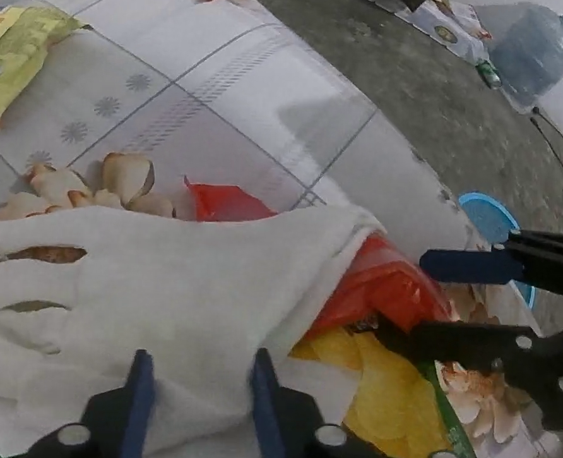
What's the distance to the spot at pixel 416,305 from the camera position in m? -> 0.159
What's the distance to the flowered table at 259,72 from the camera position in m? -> 0.229
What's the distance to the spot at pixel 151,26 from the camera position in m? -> 0.222
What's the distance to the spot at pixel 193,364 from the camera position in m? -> 0.116
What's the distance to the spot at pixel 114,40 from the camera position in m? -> 0.210
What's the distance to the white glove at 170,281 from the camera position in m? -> 0.135
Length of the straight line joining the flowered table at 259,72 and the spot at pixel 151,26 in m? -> 0.078
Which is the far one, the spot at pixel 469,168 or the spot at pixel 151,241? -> spot at pixel 469,168
